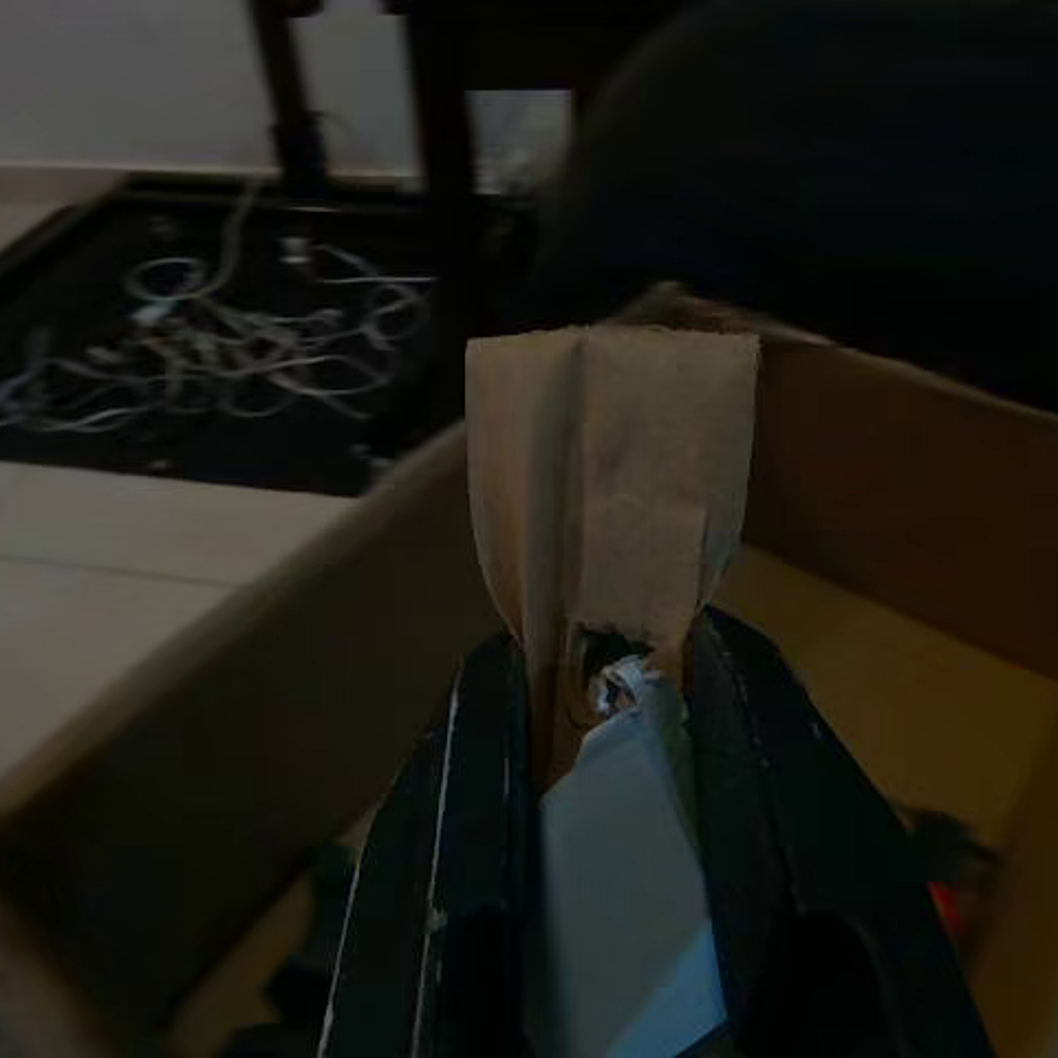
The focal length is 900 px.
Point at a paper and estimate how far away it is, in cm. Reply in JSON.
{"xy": [607, 494], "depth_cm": 10.5}
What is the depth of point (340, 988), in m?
0.063
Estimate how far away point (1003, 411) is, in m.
0.436
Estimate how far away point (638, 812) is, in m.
0.083
